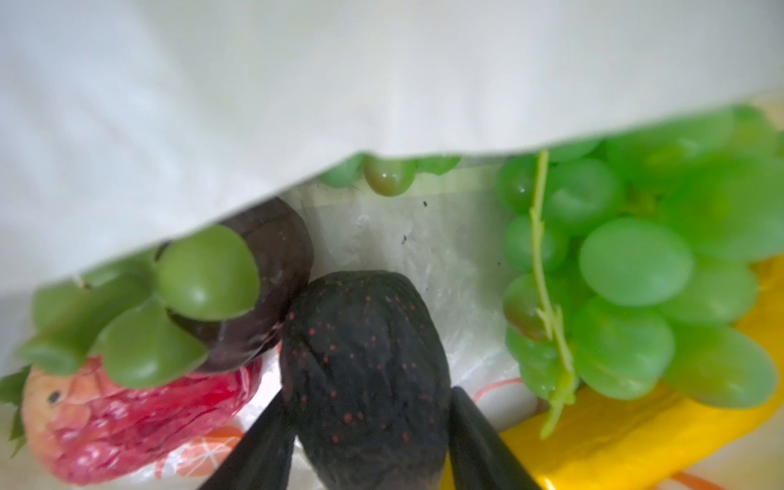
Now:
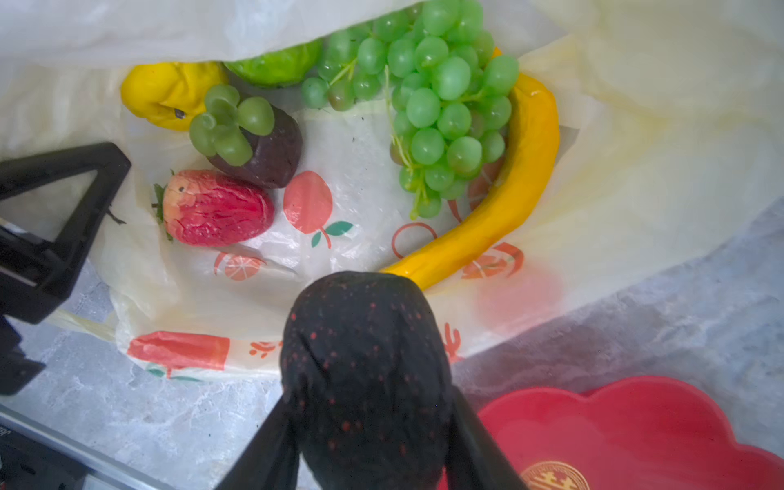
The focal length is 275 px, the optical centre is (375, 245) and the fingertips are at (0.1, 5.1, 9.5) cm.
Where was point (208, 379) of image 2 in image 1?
out of view
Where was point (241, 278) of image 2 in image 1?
[206, 471]
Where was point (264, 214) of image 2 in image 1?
[244, 387]
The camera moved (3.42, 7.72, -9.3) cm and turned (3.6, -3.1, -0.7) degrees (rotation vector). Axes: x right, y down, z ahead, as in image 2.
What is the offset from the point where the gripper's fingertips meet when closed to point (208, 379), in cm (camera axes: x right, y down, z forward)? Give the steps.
Same point in image 1: out of view, so can't triangulate
Depth ≈ 17.0 cm
Right of the camera ≈ -10.3 cm
Down from the camera ≈ 7.8 cm
Offset = (right, down, depth) − fingertips = (-10.3, 7.8, 17.0) − (0.1, 5.1, 9.5) = (-10.4, 2.7, 7.5) cm
If I closed now, would that point be between the fingertips? no
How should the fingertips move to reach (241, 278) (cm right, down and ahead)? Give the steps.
Same point in image 1: (206, 471)
Lens distortion: small
With the camera's turn undone = (206, 471) rotated by (-3.6, 3.1, 0.7) degrees = (214, 491)
Disparity in y = 491 − 278 = 213 px
Pixels from centre = 491 − 245 = 246 px
Depth = (focal length × move down − pixels from centre × move ahead) ÷ disparity = (275 × 7.72 − 246 × (-9.3)) ÷ 213 = (2123 − (-2287.8)) ÷ 213 = 4410.8 ÷ 213 = 20.7 cm
Right of the camera ≈ -10.1 cm
Down from the camera ≈ 2.3 cm
Offset = (right, down, depth) − fingertips = (-10.1, 2.3, 20.7) − (0.1, 5.1, 9.5) = (-10.2, -2.8, 11.2) cm
If I closed now, would that point be between the fingertips? no
